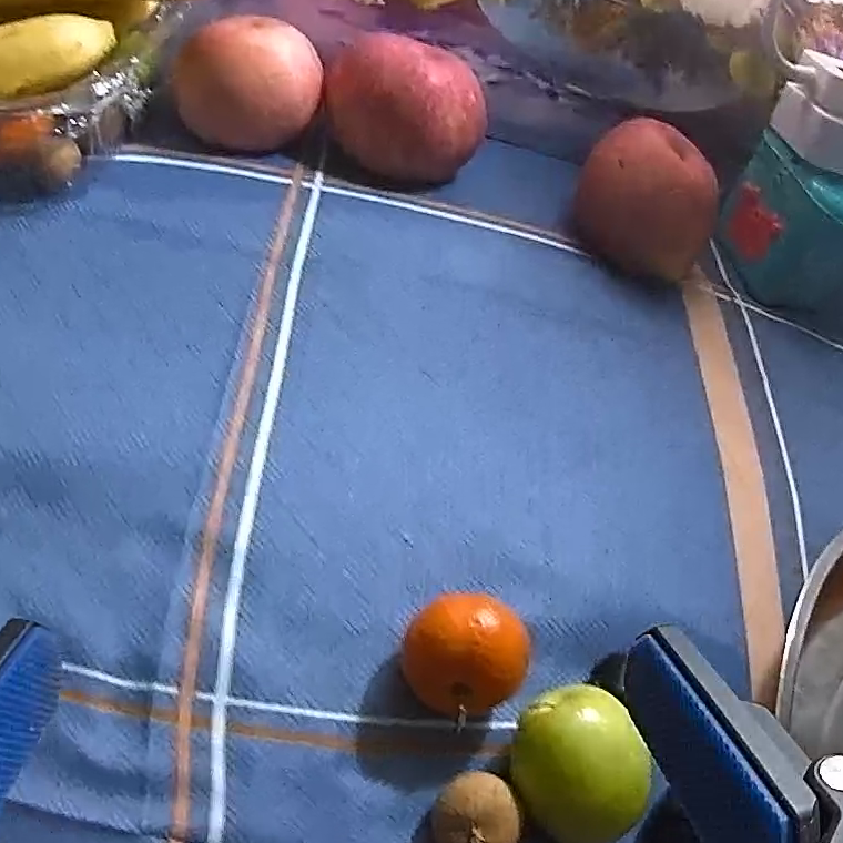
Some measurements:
[request] How broad is the orange located at (x=464, y=658) (centimetres)? A rough figure will do.
[reply] 4
[request] Find the depth of the orange located at (x=464, y=658). (in centimetres) A rough figure will do.
[reply] 17
[request] Range to the green fruit located at (x=580, y=762) (centimetres)? A rough figure will do.
[reply] 16
